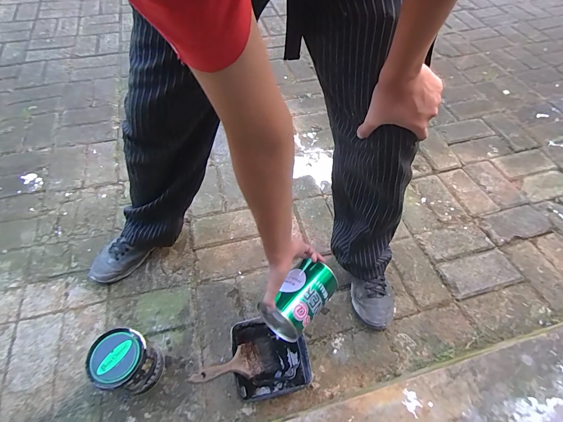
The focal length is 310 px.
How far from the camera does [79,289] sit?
2.637 feet

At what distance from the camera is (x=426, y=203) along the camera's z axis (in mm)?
1027

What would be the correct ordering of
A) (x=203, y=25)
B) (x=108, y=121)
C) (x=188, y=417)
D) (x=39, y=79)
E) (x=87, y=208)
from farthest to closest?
(x=39, y=79) > (x=108, y=121) > (x=87, y=208) > (x=188, y=417) > (x=203, y=25)

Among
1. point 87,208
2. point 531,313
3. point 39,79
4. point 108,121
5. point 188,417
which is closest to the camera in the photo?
point 188,417

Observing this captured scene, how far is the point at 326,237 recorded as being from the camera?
93.2 cm

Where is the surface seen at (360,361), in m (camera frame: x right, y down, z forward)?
(0.180, 0.344, 0.721)

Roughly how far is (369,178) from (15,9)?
2207 mm

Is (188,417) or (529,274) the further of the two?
(529,274)

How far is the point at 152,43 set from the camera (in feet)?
1.488

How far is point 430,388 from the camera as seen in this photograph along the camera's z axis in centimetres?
54.5

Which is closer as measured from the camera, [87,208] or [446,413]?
[446,413]

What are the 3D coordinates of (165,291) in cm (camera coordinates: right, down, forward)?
(-29.9, 20.9, 81.2)

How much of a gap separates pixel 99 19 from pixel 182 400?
1920 mm

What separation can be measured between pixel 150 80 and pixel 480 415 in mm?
755

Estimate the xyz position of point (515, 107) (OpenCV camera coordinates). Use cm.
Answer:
(98.0, -43.3, 132.0)

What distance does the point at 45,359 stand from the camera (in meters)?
0.703

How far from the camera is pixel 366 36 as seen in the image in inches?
16.62

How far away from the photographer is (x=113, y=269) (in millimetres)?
804

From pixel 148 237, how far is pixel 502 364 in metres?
0.794

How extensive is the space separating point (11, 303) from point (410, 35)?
1007 mm

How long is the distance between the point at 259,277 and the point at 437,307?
46.3 centimetres

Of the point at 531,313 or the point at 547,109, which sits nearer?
the point at 531,313

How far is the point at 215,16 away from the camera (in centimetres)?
20.3
